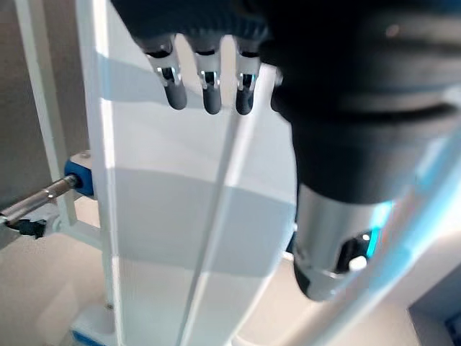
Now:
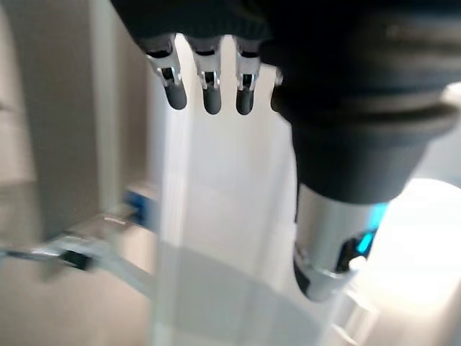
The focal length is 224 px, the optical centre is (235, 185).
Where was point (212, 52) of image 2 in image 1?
on the gripper
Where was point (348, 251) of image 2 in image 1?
on the gripper
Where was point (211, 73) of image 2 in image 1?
on the gripper
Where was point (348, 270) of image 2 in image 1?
on the gripper
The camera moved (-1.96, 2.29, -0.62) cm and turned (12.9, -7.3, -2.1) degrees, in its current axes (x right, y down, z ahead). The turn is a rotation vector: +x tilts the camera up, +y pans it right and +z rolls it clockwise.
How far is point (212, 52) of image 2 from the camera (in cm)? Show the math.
In image 1: it moves with the camera, so can't triangulate
Estimated depth ≈ 13.4 cm
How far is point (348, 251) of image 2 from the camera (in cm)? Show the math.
In image 1: it moves with the camera, so can't triangulate
Estimated depth ≈ 6.8 cm
